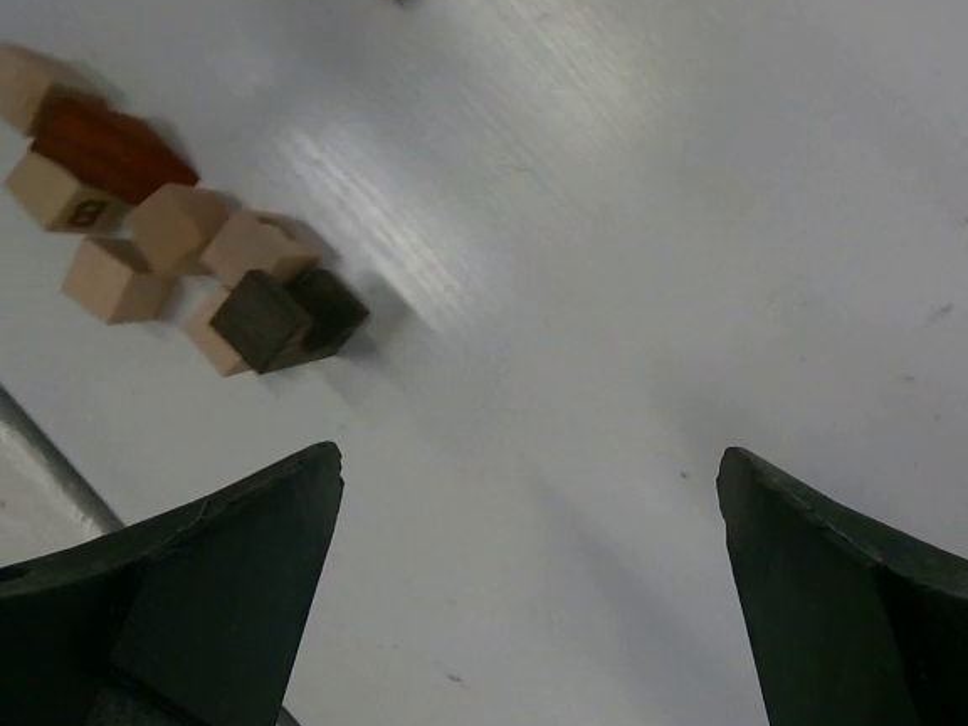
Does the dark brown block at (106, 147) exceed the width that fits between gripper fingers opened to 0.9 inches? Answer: Yes
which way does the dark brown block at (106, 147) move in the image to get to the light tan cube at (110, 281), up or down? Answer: Down
